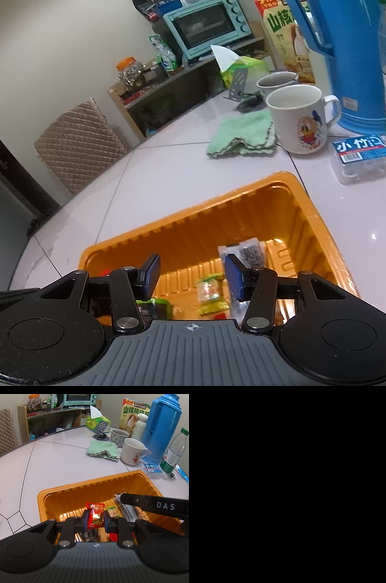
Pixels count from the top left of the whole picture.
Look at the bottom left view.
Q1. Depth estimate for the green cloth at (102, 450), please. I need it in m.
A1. 0.397 m.

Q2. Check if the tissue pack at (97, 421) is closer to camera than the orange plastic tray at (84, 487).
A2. No.

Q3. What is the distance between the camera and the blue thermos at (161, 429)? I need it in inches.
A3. 12.6 in.

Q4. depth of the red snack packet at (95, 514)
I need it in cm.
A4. 14.4 cm.

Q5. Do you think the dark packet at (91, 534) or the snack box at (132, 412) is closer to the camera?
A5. The dark packet.

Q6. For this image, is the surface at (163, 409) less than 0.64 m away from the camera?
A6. Yes.

